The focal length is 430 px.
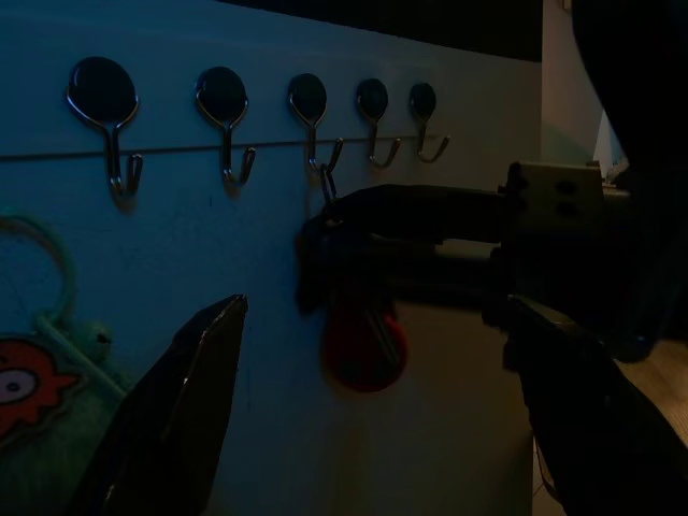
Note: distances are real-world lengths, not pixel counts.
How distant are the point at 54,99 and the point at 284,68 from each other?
0.272ft

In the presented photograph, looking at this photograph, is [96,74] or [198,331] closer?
[198,331]

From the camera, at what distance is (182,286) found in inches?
5.78

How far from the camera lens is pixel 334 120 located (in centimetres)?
19.1

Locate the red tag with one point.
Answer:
[362,345]

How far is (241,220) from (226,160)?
23 millimetres

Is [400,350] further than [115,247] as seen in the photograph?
Yes

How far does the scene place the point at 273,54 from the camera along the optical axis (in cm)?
16.2

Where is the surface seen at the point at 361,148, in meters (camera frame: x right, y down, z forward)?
(0.009, -0.053, 0.205)

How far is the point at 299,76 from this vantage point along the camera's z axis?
0.564 feet

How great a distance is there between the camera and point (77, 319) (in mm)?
125

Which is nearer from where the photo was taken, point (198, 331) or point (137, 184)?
point (198, 331)

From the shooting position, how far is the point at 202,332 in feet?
0.28

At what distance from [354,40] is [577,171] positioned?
0.379 feet

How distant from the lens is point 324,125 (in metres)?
0.19

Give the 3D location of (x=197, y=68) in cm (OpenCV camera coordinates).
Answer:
(-4.8, -6.3, 14.0)

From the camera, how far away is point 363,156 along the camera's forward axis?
20.6cm
